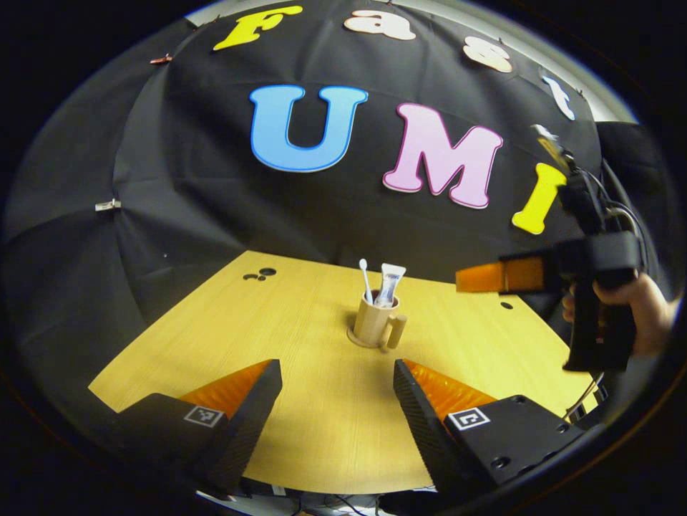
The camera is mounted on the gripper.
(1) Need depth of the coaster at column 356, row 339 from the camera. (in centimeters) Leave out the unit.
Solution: 43.2
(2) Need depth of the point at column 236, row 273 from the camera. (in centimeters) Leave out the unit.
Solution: 61.7
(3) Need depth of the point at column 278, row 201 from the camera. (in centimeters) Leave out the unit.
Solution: 66.2
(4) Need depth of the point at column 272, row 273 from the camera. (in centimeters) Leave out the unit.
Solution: 66.2
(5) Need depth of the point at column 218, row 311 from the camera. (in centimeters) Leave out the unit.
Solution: 43.4
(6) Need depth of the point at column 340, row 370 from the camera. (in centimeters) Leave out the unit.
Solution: 34.5
